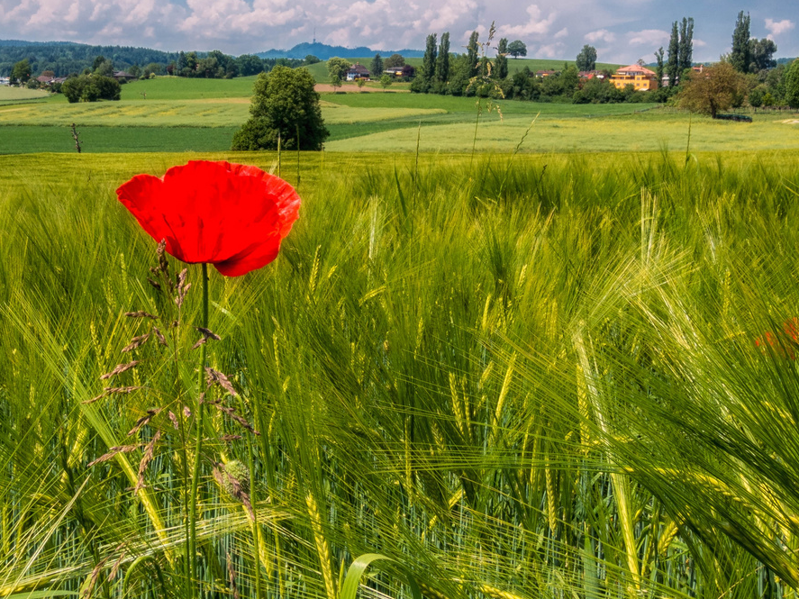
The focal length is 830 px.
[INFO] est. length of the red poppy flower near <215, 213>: 7.5 centimetres
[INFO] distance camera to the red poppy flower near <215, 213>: 35.2 centimetres
